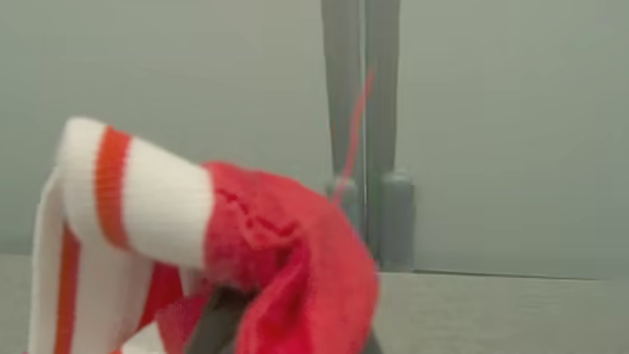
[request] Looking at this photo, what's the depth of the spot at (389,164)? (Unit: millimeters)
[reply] 619 millimeters.
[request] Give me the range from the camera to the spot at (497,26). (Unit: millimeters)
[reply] 521 millimeters.
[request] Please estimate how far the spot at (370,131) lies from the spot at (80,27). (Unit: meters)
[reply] 0.32 meters.
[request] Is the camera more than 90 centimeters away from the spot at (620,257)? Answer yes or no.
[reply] No.
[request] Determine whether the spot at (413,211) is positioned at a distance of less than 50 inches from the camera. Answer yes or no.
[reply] Yes.
